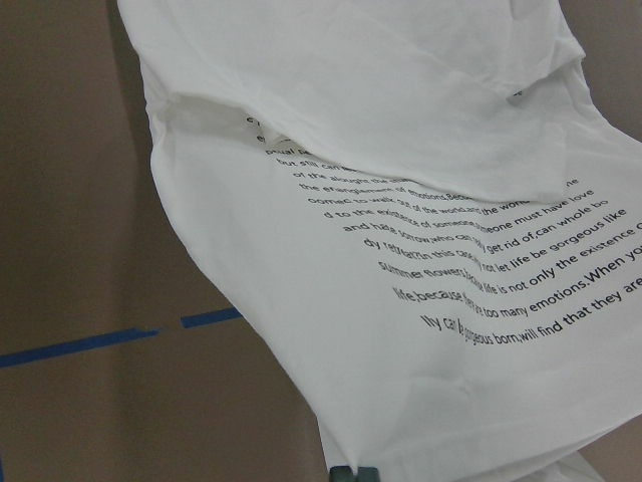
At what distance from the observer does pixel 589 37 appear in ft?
1.868

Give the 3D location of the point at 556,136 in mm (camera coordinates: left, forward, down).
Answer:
(-246, 488, -113)

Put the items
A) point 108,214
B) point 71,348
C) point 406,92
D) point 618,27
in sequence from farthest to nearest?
1. point 618,27
2. point 406,92
3. point 108,214
4. point 71,348

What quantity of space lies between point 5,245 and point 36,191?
0.050 metres

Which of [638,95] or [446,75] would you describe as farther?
[638,95]

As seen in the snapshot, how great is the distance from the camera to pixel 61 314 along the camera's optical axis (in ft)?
1.264

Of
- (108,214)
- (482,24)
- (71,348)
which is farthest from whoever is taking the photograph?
(482,24)

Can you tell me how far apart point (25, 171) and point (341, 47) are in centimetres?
29.3

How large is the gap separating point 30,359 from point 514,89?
0.517 metres

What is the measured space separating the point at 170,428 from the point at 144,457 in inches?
1.12

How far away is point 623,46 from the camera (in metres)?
0.587

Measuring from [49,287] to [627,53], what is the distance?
0.702 meters

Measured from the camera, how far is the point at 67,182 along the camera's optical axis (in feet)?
1.296

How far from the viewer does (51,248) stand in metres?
0.388

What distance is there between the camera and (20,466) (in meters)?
0.354

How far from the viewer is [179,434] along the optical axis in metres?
0.388

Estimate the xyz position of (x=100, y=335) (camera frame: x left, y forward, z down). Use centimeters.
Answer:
(18.2, 38.4, 7.6)

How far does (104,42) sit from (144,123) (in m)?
0.078

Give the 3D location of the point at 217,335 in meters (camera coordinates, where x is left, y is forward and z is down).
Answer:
(0.091, 0.406, 0.080)

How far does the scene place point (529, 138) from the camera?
0.474m

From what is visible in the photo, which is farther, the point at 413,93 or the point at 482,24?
the point at 482,24

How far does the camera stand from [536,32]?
0.513 metres
